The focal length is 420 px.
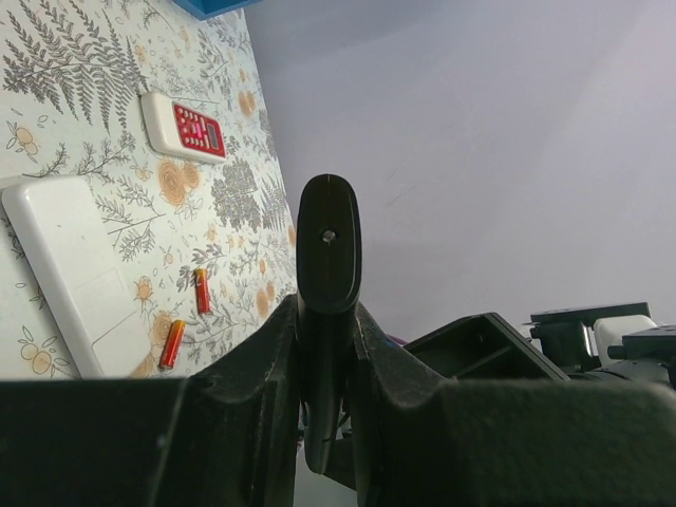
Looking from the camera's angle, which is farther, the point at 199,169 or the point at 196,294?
the point at 199,169

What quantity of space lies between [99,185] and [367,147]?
541mm

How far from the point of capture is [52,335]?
24.1 centimetres

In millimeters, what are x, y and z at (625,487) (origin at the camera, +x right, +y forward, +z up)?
(21, 30, -17)

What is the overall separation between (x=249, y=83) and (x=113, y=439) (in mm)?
711

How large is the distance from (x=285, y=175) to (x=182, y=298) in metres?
0.47

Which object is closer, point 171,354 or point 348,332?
point 348,332

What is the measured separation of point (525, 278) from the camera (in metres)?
0.76

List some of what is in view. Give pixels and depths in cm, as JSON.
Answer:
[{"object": "counter", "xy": [62, 86], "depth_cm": 28.2}]

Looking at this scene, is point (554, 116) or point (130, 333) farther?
point (554, 116)

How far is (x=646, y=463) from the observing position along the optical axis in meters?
0.03

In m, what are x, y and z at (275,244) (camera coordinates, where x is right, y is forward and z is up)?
(-0.086, 0.655, 0.020)

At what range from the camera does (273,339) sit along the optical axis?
0.10 meters

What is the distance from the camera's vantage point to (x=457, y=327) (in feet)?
0.65

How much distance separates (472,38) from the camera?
69.3 cm

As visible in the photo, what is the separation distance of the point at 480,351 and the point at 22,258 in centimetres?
25.2

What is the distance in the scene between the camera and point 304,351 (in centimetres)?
10.0

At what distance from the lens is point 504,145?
0.72 meters
